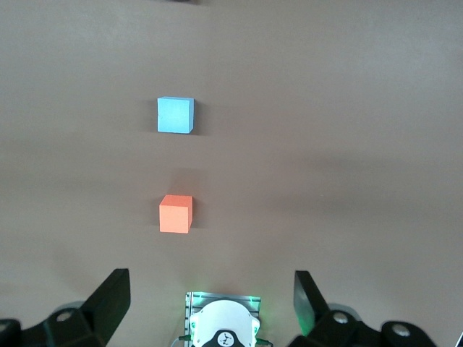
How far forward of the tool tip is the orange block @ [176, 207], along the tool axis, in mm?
The orange block @ [176, 207]: 420 millimeters.
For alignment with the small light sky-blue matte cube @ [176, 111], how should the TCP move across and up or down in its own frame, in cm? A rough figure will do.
Shift 9 centimeters left and 13 centimeters up.
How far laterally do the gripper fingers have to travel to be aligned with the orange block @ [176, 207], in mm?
Approximately 105 millimeters left.
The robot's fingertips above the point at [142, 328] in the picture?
Yes.
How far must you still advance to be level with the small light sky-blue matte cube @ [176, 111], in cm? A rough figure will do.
I'd say 37 centimeters.
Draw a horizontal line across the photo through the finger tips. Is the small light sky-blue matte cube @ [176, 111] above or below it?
In the photo, the small light sky-blue matte cube @ [176, 111] is above the finger tips.
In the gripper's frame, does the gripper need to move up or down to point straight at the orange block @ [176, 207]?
Shift down.
